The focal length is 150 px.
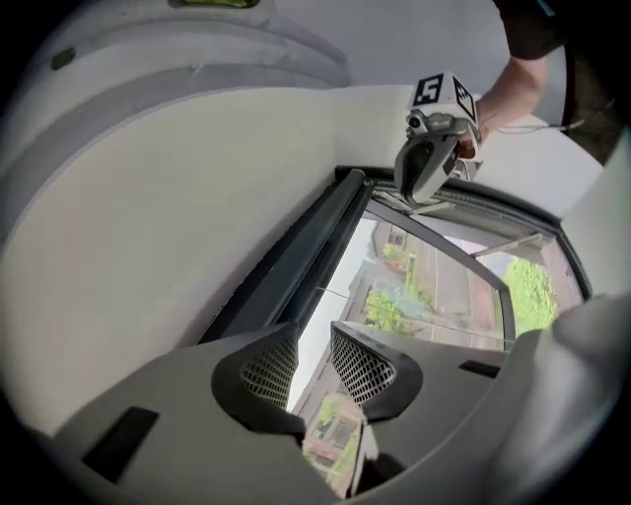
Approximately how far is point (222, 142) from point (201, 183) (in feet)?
0.200

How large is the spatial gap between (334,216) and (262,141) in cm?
19.1

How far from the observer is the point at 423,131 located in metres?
0.148

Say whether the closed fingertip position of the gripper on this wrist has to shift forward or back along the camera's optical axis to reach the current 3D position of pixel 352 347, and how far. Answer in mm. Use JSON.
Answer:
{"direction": "back", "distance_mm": 29}

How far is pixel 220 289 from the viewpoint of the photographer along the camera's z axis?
8.13 inches

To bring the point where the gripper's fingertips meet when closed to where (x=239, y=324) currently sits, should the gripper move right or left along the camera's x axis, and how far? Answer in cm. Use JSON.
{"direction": "left", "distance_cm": 10.3}

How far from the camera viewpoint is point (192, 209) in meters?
0.145

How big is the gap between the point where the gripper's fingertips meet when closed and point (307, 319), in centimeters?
9.7

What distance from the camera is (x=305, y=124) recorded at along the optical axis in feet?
0.869

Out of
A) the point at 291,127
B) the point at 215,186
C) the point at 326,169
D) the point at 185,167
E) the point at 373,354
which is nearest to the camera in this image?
the point at 373,354

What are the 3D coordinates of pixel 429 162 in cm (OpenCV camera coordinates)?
(13.6, -10.7, 13.6)

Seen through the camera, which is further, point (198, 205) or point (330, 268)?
point (330, 268)

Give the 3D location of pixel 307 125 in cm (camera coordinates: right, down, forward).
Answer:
(-1.7, -28.0, 27.1)

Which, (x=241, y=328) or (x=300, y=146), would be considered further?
(x=300, y=146)

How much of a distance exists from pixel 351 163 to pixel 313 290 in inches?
18.29

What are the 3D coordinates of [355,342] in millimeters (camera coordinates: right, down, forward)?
(24, 54, 79)

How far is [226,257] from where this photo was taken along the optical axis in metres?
0.206

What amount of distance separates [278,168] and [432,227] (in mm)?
524

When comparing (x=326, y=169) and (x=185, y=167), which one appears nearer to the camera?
(x=185, y=167)

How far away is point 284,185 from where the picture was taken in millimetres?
275

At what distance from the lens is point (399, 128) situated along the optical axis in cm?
31.5

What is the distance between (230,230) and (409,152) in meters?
0.280

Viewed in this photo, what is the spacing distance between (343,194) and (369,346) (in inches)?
13.64

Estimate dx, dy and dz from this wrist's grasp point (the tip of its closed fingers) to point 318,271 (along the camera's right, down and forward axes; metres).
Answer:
(-0.002, -0.022, 0.124)

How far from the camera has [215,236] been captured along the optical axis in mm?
182

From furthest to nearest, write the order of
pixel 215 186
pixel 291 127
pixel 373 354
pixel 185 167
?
pixel 291 127, pixel 215 186, pixel 185 167, pixel 373 354

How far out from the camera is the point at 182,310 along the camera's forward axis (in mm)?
154
